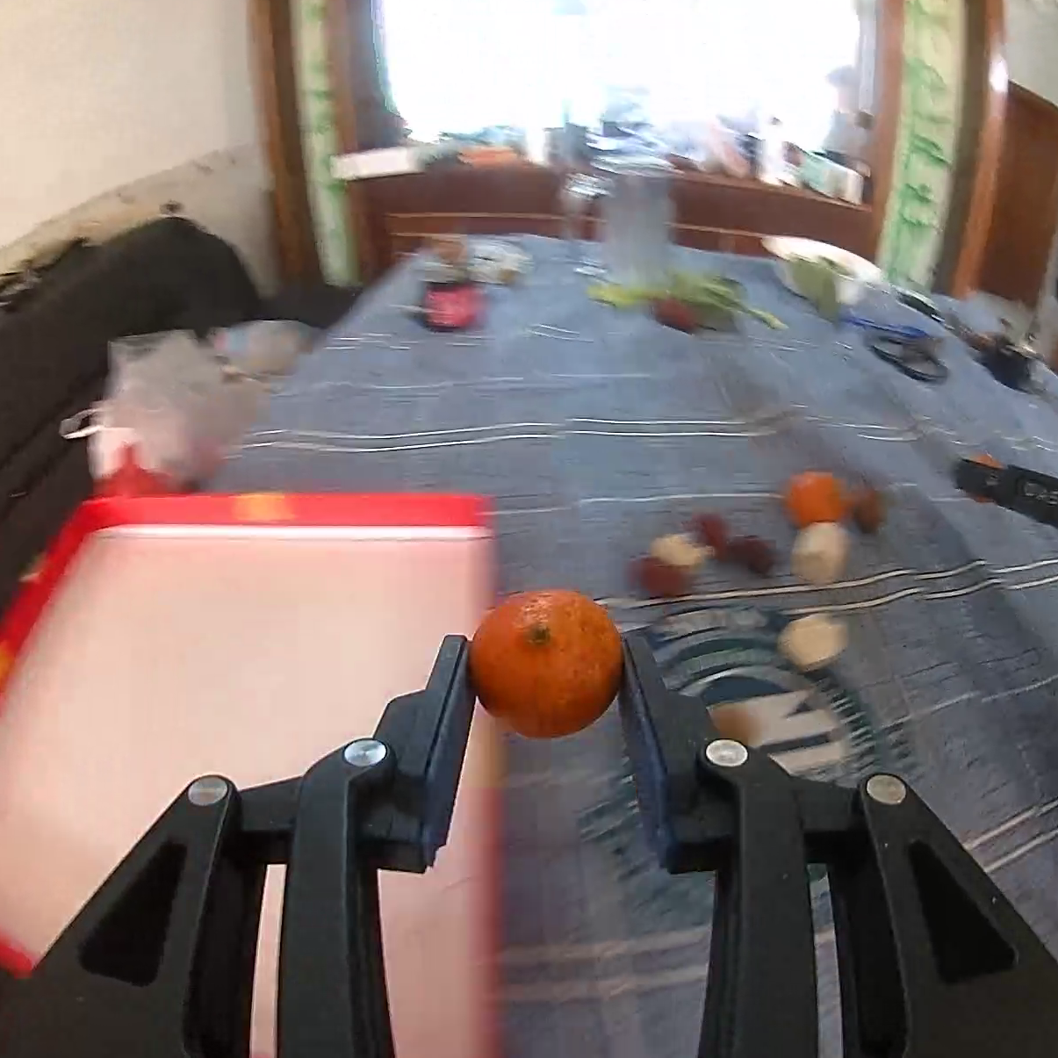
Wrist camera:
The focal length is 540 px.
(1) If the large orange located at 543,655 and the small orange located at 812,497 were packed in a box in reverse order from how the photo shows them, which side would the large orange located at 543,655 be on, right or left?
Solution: right
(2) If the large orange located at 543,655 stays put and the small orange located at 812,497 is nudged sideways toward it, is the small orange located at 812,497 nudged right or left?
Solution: left
